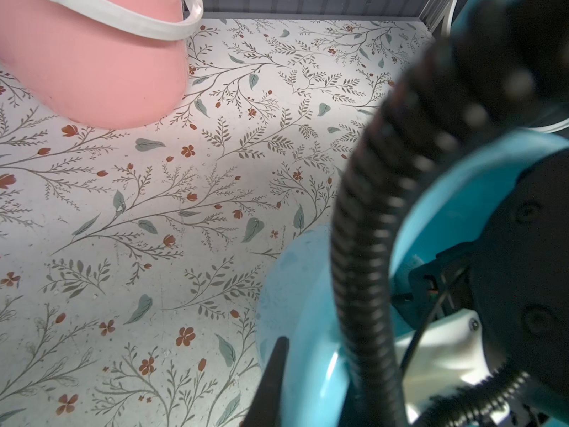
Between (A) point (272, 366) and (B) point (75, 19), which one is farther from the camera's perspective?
(B) point (75, 19)

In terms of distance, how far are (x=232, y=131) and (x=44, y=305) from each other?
0.253 m

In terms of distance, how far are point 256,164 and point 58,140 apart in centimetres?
21.9

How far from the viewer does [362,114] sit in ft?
1.311

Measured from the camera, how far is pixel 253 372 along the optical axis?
0.774ft

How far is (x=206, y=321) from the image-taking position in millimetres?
245

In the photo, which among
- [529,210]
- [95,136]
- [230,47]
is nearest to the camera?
[529,210]

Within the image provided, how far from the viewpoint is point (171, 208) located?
28.0cm

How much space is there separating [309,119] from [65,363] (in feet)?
1.233

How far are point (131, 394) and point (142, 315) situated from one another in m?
0.059

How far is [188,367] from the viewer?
0.229 meters

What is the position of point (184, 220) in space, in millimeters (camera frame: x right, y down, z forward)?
(-112, 7, 278)

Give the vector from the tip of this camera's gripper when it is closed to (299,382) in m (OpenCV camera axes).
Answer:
(-0.003, -0.011, -0.035)

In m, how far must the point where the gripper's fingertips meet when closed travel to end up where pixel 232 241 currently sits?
0.196

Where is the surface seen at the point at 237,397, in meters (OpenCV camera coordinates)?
(-0.043, 0.160, 0.227)

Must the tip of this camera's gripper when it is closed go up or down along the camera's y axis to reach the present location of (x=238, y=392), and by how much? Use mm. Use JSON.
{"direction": "down", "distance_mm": 107}

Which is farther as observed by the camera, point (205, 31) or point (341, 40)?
point (341, 40)

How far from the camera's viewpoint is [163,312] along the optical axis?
0.792 feet

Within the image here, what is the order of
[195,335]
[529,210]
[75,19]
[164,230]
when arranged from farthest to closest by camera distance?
1. [164,230]
2. [195,335]
3. [75,19]
4. [529,210]

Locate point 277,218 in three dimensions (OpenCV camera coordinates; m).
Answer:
(-0.007, 0.006, 0.301)

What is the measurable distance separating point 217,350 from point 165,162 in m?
0.207

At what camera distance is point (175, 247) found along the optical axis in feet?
0.873

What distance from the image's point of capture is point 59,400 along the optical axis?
0.677 ft

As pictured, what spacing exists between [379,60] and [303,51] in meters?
0.162

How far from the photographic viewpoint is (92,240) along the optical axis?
25.4 centimetres

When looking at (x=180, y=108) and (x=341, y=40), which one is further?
(x=341, y=40)

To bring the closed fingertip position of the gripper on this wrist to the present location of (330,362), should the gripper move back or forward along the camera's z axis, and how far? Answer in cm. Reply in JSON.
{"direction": "back", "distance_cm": 3.8}
